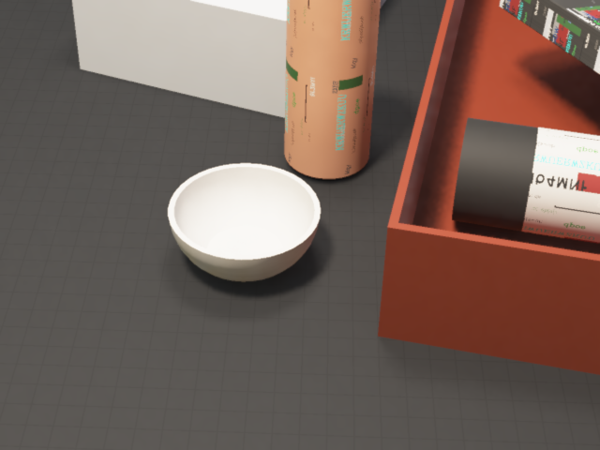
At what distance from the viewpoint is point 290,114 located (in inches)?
27.17

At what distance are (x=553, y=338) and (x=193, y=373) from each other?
0.183 metres

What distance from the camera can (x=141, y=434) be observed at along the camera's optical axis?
553 millimetres

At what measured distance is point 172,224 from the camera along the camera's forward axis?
2.037 ft

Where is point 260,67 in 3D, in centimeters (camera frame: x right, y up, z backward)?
(-2.6, 10.2, -74.2)

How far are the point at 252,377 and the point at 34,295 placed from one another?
133 millimetres

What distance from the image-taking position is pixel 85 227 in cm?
67.1

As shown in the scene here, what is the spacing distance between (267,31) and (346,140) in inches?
3.65

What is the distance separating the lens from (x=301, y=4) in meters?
0.635

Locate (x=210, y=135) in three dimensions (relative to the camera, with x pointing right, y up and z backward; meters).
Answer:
(-0.058, 0.058, -0.744)

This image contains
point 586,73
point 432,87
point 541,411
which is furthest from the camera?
point 586,73

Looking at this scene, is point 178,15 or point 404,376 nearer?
point 404,376

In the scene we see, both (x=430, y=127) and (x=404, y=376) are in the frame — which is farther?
(x=430, y=127)

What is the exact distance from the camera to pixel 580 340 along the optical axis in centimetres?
57.8

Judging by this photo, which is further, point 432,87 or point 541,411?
point 432,87

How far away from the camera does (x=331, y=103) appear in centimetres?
66.8

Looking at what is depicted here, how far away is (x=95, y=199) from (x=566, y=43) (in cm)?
30.0

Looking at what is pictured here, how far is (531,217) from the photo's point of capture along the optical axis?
64.0 centimetres

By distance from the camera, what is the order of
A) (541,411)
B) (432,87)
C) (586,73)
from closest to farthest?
1. (541,411)
2. (432,87)
3. (586,73)

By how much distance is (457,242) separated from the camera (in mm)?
556

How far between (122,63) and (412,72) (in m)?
0.201

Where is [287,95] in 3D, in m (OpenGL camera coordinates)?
(-0.008, 0.077, -0.687)

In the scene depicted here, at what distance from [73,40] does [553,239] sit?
37.8cm
